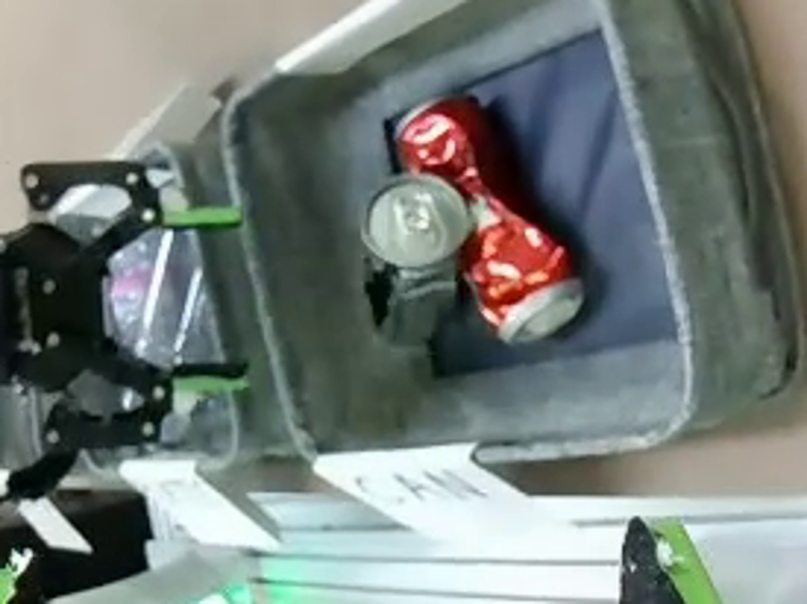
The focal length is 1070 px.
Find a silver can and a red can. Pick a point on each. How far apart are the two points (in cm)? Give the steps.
Silver can: pixel (418, 218), depth: about 53.4 cm
Red can: pixel (520, 274), depth: about 53.0 cm
Offset in the image plane: about 5.9 cm
Depth offset = 53.4 - 53.0 = 0.4 cm
Straight-line distance = sqrt(offset in the image plane^2 + depth offset^2) = sqrt(5.9^2 + 0.4^2) = 5.9 cm
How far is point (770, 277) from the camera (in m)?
0.418
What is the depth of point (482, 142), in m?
0.546
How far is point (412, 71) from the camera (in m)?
0.591
